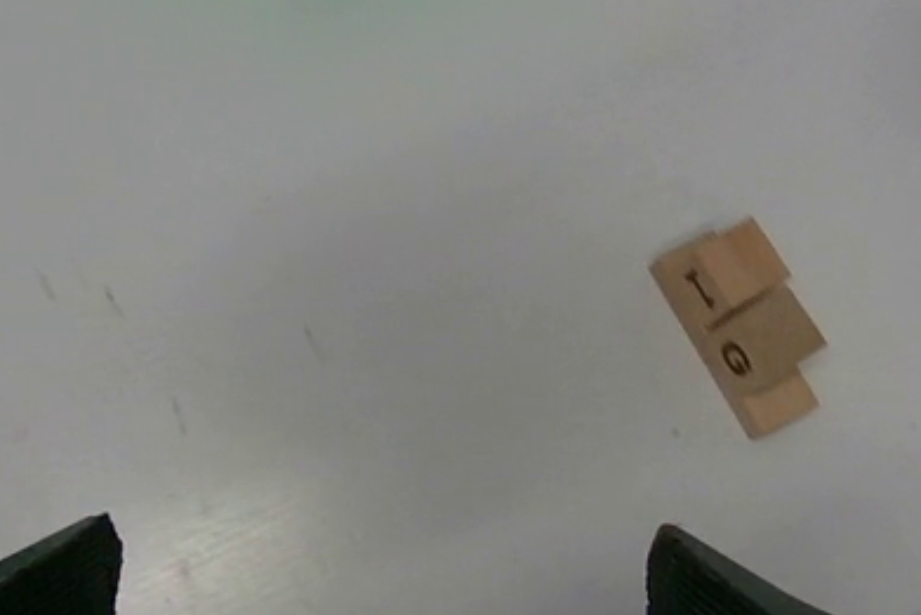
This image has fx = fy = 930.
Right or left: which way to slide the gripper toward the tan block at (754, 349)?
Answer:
Looks like right.
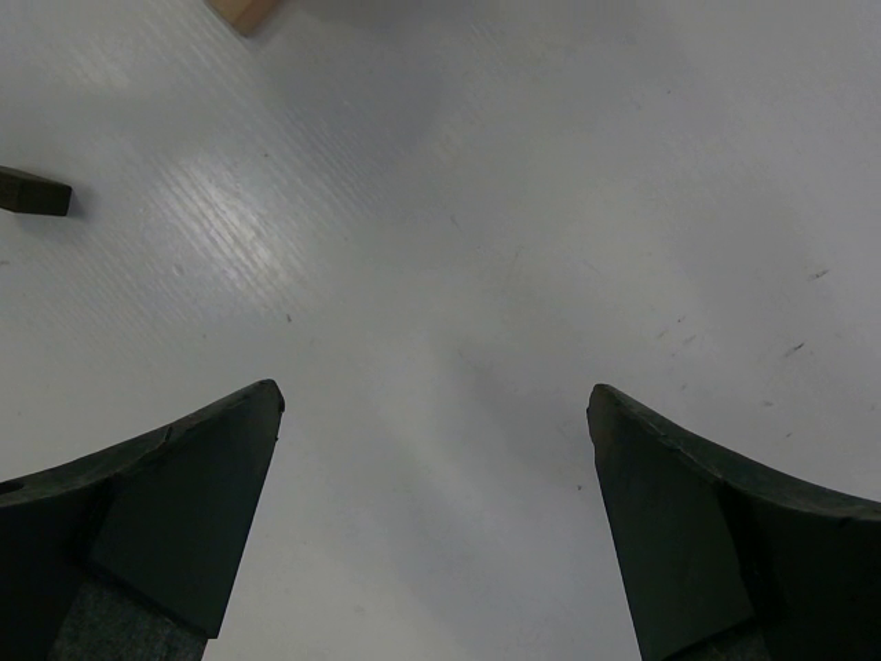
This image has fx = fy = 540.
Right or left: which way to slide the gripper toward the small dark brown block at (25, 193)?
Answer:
Looks like left.
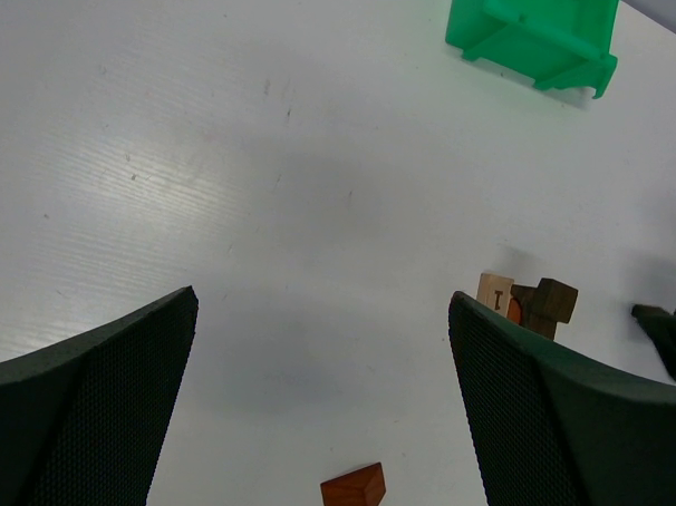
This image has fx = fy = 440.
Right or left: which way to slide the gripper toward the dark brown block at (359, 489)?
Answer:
Looks like right.
